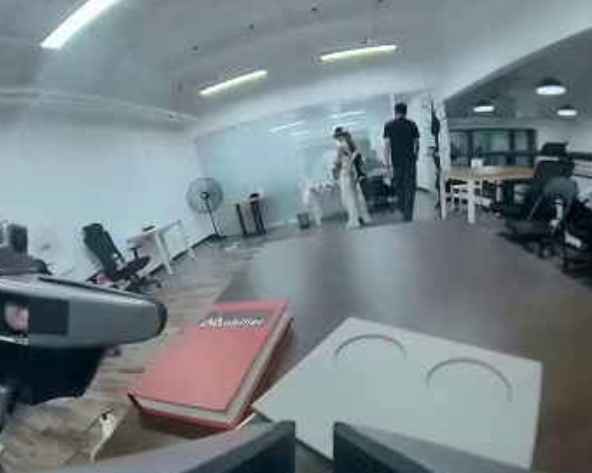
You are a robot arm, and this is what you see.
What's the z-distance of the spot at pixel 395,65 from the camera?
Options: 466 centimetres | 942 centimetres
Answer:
466 centimetres
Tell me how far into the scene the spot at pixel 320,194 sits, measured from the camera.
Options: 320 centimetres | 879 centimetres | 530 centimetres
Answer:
530 centimetres
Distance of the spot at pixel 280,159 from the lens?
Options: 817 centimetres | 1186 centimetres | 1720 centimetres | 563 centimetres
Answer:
563 centimetres
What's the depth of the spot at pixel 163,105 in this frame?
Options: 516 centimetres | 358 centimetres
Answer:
516 centimetres
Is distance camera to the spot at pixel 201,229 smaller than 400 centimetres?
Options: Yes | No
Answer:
No
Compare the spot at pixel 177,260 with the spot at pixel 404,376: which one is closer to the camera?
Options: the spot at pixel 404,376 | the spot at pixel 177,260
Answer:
the spot at pixel 404,376
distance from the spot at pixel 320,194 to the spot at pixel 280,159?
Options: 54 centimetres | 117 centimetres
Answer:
117 centimetres
